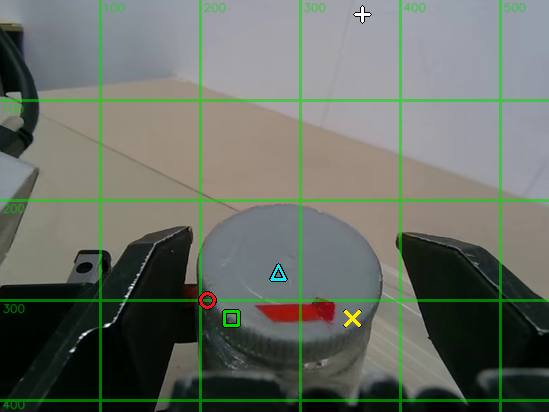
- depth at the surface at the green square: 68 mm
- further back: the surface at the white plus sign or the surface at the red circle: the surface at the white plus sign
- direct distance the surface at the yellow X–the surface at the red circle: 31 mm
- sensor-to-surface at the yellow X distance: 70 mm
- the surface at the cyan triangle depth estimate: 73 mm
